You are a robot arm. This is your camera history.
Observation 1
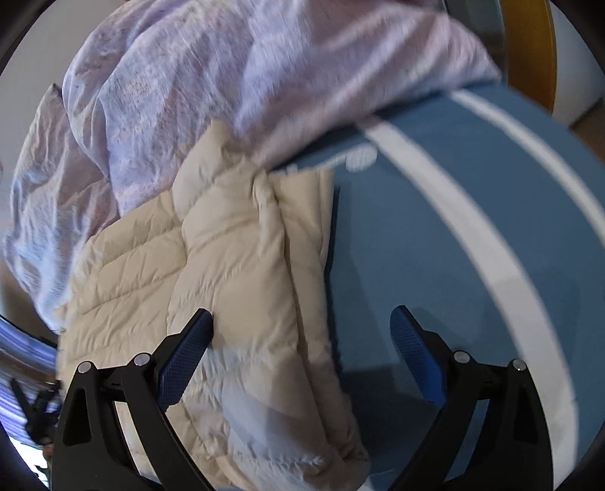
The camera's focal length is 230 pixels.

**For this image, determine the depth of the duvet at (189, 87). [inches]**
6.5

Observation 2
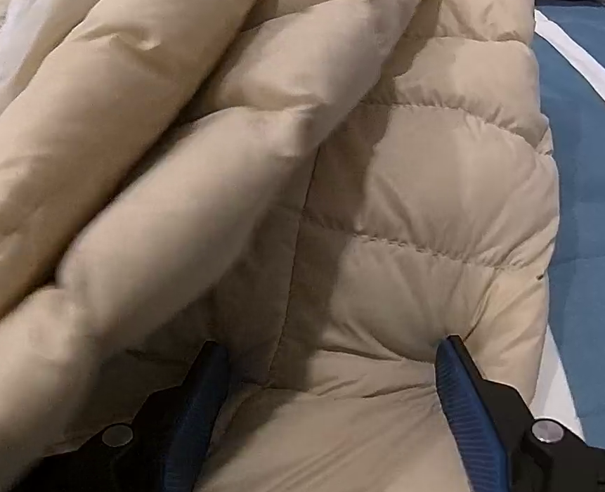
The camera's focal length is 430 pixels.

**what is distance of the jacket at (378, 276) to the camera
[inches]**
4.2

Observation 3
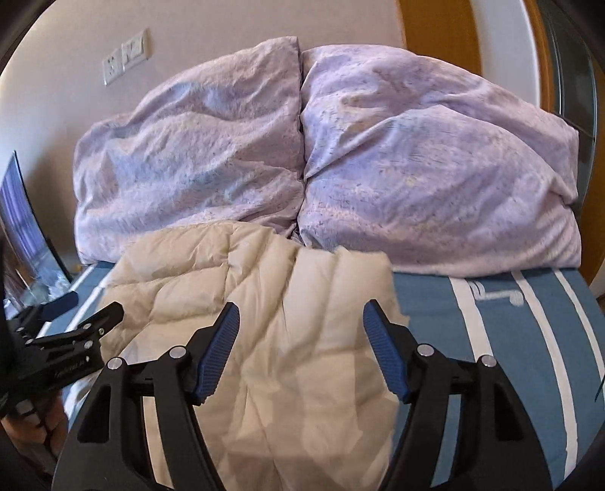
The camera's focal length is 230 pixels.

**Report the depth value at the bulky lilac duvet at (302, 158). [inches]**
13.5

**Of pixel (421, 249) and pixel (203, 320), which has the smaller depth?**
pixel (203, 320)

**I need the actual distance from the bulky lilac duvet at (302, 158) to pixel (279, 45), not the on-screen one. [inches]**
7.6

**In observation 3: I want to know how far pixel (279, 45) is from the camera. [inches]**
10.1

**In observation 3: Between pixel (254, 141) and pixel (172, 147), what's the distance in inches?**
5.3

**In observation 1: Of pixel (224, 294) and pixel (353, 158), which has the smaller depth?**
pixel (224, 294)

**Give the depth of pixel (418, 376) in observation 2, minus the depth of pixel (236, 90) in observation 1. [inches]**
-2.8

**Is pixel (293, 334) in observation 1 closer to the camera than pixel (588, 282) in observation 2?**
yes

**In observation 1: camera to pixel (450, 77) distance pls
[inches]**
7.0

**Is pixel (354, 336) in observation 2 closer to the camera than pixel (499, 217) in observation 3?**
yes

